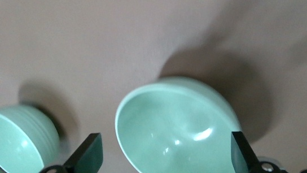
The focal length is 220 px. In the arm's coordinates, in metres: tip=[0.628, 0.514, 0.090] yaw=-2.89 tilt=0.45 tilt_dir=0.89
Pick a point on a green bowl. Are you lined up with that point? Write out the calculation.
Green bowl: at (174, 133)
Going straight down, the gripper lands at: (198, 83)
Gap right in the image ~ -0.025 m
Gap up in the image ~ -0.066 m
Image right, in the arm's axes = (cos(yaw), sin(yaw)) = (cos(-2.89), sin(-2.89)) = (-0.969, -0.249)
Image up, in the arm's axes = (-sin(yaw), cos(yaw)) = (0.249, -0.969)
Move = gap right * image right + gap up * image up = -0.025 * (-0.969, -0.249) + (-0.066) * (0.249, -0.969) = (0.008, 0.070) m
New position = tip + move = (0.628, 0.514) + (0.008, 0.070) = (0.636, 0.584) m
Distance to move = sqrt(0.008**2 + 0.070**2) = 0.070 m
Lined up (within 0.02 m)? 0.070 >= 0.02, so no
